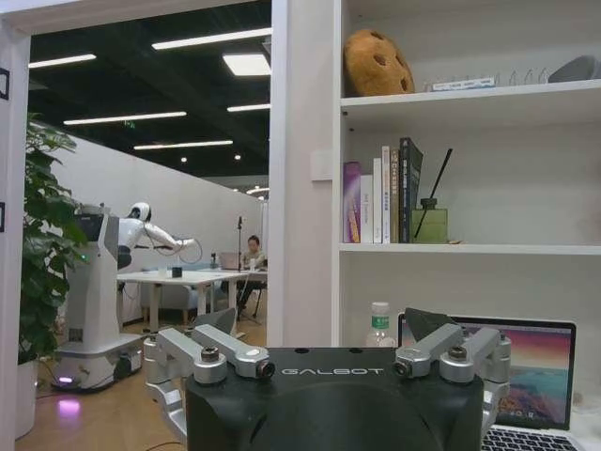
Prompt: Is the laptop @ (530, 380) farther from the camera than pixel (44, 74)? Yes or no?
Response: no

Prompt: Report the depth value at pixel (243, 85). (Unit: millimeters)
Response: I'd say 6559 mm.

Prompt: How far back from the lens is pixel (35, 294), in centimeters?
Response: Estimated at 198.0 cm.

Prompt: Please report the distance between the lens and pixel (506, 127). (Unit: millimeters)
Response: 1002 mm, roughly.

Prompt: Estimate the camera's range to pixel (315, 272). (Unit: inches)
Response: Depth: 44.9 in.

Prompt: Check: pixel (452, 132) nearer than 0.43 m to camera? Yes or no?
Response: no

